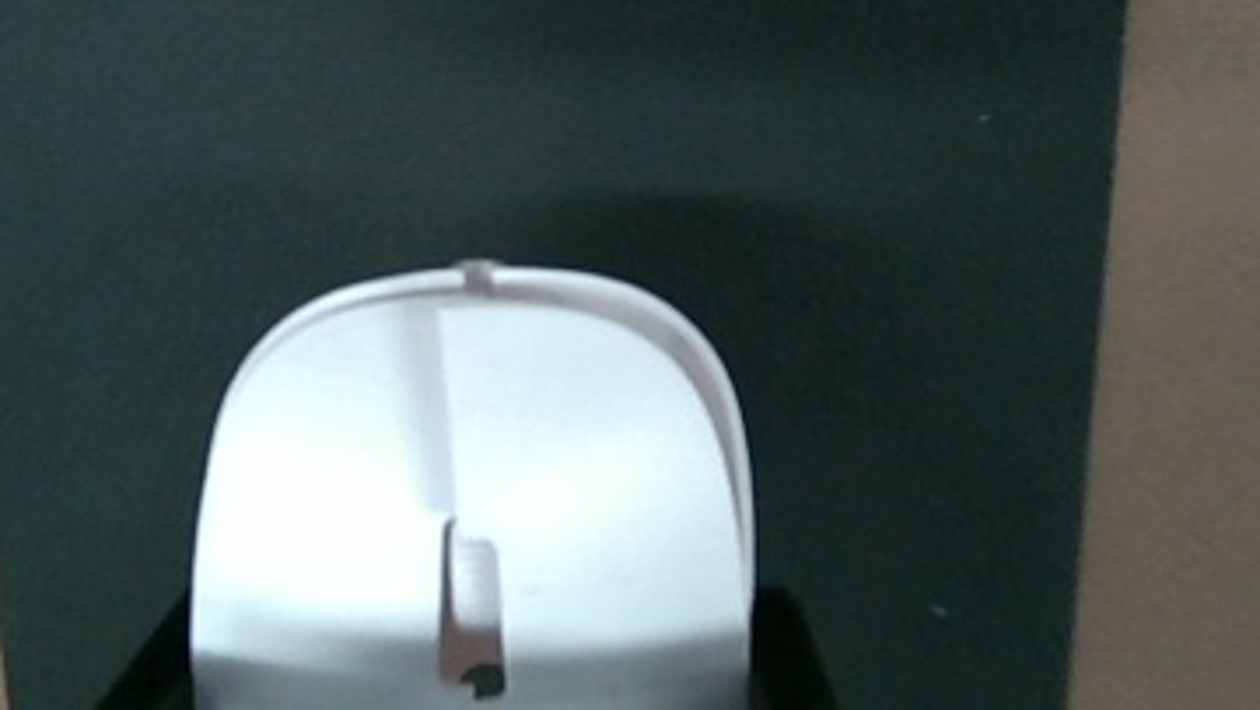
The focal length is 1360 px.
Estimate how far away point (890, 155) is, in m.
0.187
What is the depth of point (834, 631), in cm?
20.4
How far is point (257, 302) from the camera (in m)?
0.194
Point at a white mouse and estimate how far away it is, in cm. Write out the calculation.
Pixel: (477, 522)
Edges: (194, 636), (747, 636)
Apparent size = 747 − 194 = 553 px
Real size ≈ 5.3 cm
Depth = focal length × real size ÷ apparent size = 1360 × 5.3 ÷ 553 = 13.0 cm
